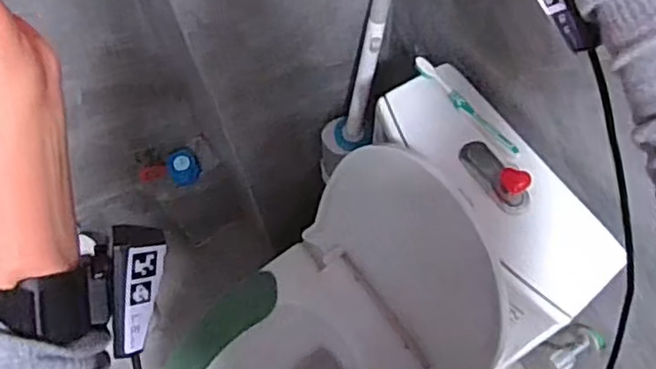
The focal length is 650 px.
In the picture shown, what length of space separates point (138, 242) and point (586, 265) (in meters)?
0.603

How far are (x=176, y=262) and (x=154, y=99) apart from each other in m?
0.509

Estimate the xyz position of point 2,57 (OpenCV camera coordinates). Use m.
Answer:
(-0.140, -0.055, 0.278)

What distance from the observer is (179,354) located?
108.7 cm

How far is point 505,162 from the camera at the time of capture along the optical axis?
81.3cm

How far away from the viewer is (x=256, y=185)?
1.199 m

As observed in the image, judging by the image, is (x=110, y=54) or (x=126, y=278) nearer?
(x=126, y=278)

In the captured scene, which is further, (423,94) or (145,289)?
(423,94)

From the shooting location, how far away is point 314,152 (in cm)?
120.9

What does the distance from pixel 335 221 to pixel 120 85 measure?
0.435 metres

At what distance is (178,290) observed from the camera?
1562 mm

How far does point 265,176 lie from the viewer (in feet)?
3.921

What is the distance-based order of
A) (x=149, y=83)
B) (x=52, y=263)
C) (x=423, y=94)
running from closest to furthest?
(x=52, y=263) → (x=423, y=94) → (x=149, y=83)

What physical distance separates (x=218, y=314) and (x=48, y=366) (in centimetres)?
78.7

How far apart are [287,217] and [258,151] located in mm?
293

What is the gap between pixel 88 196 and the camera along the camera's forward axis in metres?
1.261

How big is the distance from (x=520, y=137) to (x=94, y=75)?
0.675 metres

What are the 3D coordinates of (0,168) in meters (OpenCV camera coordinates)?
(-0.149, -0.007, 0.295)

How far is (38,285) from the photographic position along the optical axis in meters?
0.315

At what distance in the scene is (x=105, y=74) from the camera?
3.480 ft

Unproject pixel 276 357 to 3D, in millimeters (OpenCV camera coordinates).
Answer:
(-101, 341, 1272)

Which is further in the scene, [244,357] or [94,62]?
[244,357]

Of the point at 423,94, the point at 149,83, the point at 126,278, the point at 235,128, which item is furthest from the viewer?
the point at 149,83
